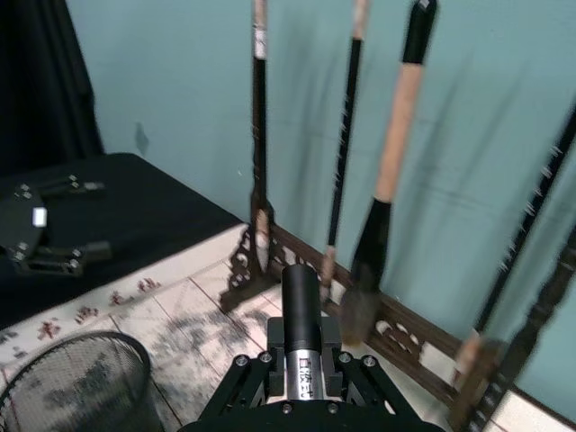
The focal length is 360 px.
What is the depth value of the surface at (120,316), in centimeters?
37.3 centimeters.
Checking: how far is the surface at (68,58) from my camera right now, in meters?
0.768 meters.
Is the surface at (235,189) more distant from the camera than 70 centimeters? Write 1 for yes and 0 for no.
0
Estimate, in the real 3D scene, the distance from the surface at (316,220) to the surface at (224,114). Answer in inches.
7.9 inches.
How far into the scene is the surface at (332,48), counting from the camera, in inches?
13.9 inches.
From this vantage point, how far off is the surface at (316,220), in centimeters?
46.1 centimeters.
